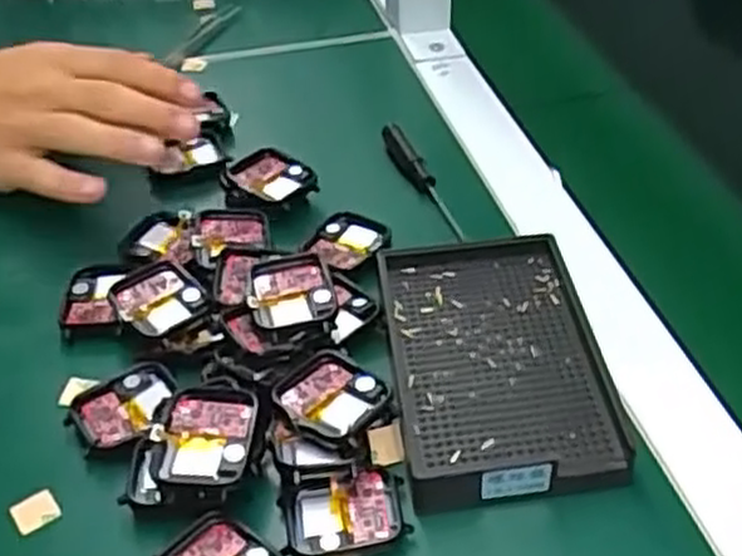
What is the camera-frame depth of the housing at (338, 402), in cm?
36.4
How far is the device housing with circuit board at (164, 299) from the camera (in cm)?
41.3
